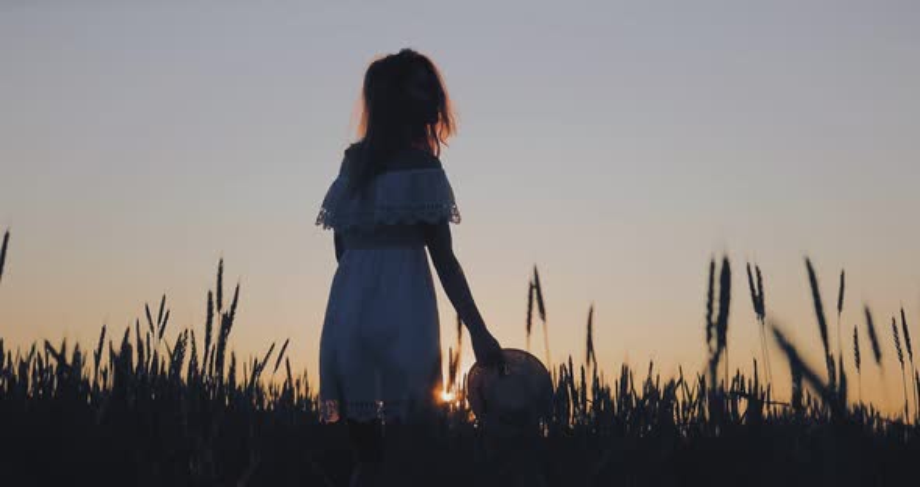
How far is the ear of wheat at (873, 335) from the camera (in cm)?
200.7
